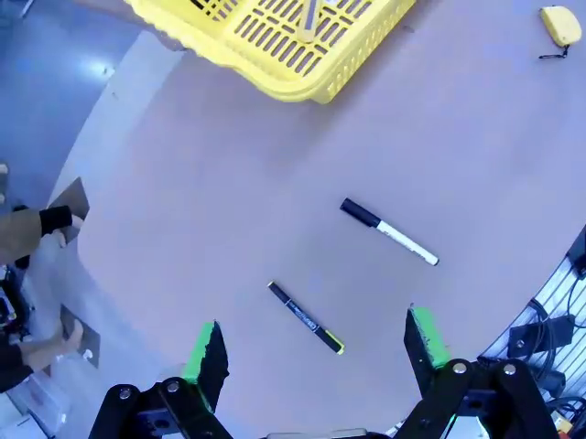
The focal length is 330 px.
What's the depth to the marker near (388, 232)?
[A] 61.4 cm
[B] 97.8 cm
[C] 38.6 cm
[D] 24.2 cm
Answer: [C]
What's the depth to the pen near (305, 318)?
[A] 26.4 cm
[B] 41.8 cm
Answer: [B]
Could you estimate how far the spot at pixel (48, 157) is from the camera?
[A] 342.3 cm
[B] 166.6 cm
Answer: [B]
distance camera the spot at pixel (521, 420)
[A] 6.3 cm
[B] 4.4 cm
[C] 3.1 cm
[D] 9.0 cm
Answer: [A]
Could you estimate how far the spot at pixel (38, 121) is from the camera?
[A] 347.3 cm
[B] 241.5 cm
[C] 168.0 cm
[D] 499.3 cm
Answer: [C]
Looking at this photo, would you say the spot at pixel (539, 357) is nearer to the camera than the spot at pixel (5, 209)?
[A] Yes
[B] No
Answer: [A]
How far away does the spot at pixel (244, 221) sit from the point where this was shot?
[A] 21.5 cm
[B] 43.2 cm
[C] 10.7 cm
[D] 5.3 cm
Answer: [B]
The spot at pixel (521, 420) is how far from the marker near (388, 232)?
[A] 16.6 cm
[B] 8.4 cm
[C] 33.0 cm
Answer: [C]
